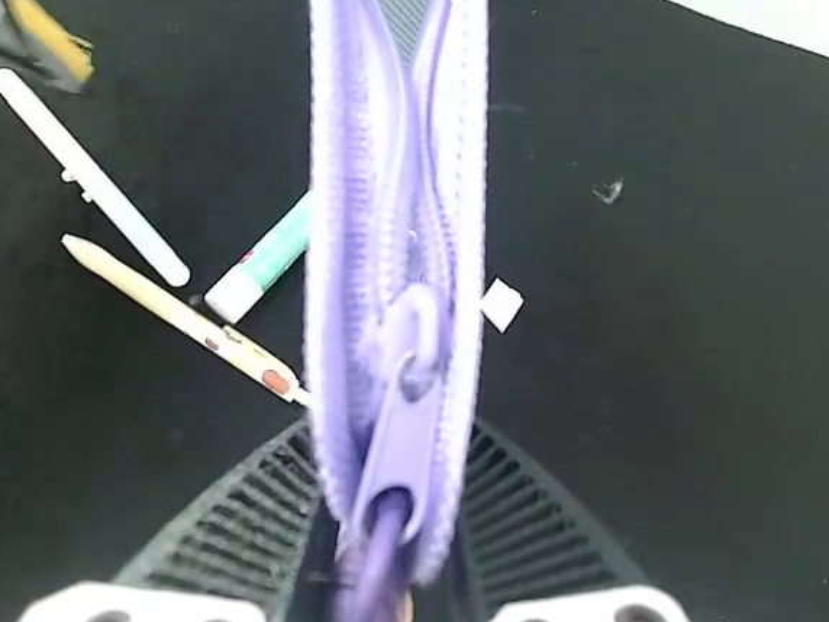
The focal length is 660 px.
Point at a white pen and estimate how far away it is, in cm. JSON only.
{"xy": [93, 181], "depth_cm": 33.2}
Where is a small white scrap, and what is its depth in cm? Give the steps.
Pixel: (502, 305)
Edge pixels: (488, 320), (513, 287)
Apparent span = sqrt((513 - 488)^2 + (320 - 287)^2) = 41 px
True span: about 2.5 cm
Distance = focal length * true span / apparent span = 660 * 2.5 / 41 = 40.2 cm
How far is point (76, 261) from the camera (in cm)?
31.9
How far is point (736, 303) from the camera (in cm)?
41.2
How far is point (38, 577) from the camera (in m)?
0.278
